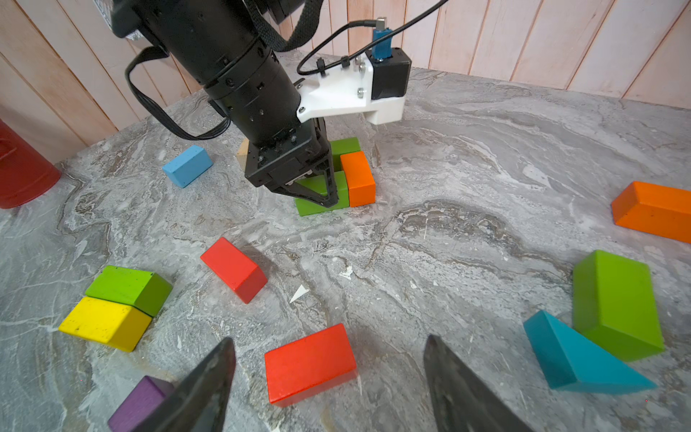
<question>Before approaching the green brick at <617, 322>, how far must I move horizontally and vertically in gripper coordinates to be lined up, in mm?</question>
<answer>183 mm right and 40 mm down</answer>
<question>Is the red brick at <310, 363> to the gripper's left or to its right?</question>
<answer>left</answer>
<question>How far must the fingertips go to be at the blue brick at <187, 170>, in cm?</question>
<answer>about 34.5 cm</answer>
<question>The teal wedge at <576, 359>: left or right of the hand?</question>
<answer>right</answer>
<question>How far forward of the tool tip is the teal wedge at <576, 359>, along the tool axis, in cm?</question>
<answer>about 3.2 cm</answer>
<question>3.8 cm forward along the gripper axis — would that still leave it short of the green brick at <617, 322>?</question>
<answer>yes</answer>
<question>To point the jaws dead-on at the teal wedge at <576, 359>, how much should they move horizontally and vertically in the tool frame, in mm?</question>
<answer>147 mm right and 51 mm down</answer>
